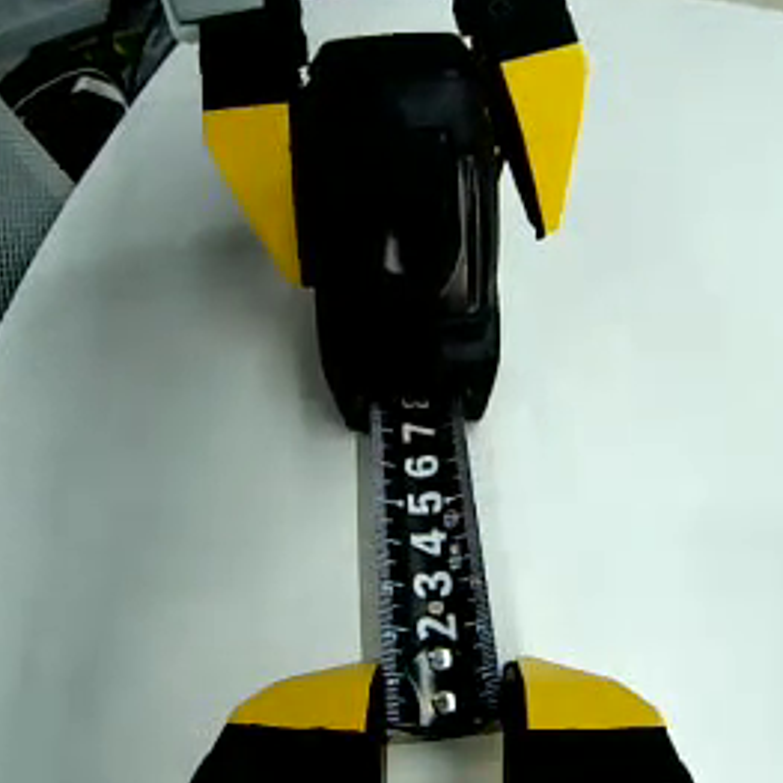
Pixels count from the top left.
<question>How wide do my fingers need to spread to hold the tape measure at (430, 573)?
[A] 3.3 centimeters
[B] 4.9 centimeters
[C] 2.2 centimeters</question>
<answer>[C]</answer>
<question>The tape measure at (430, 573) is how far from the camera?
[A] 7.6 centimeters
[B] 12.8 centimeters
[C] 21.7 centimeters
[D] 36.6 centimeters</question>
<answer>[B]</answer>
